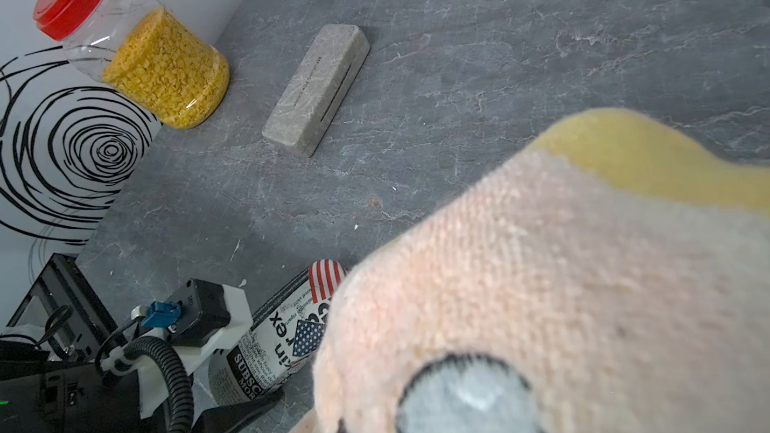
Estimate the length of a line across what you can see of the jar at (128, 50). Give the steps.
Real span ~ 12.4 cm
Endpoints: (104, 82), (163, 4)
Apparent span = sqrt((163 - 104)**2 + (82 - 4)**2) = 98 px
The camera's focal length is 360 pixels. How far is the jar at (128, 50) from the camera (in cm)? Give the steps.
Distance = focal length * real span / apparent span = 360 * 12.4 / 98 = 45.6 cm
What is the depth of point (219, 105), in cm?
56.6
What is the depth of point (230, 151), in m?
0.508
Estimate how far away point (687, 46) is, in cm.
29.0
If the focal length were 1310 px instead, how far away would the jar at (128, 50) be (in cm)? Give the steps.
Distance = focal length * real span / apparent span = 1310 * 12.4 / 98 = 165.8 cm
